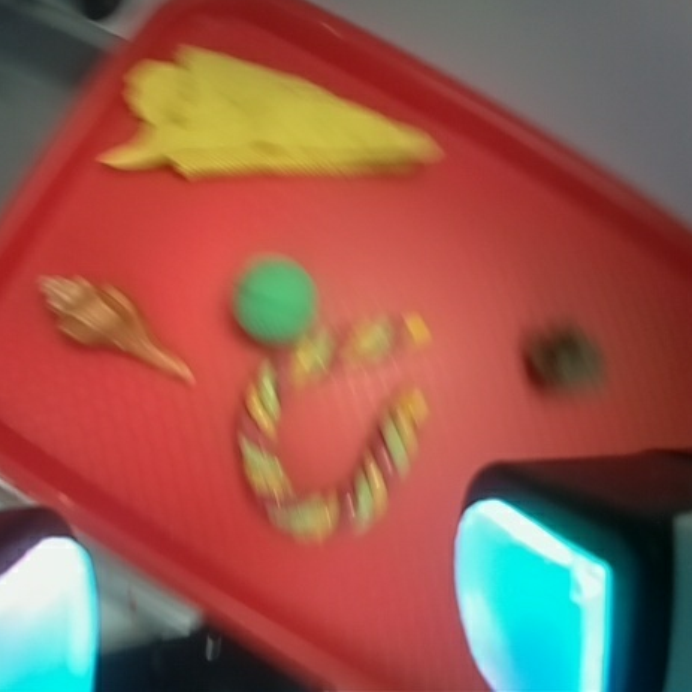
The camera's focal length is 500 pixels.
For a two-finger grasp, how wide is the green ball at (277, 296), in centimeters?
3.7 cm, roughly.
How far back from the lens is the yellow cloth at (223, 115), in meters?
Its depth is about 0.254 m.
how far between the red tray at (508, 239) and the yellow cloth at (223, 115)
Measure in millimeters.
The distance is about 164 mm.
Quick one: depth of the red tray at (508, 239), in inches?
Approximately 10.2 in.
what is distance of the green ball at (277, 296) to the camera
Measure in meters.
It's about 0.219 m away.
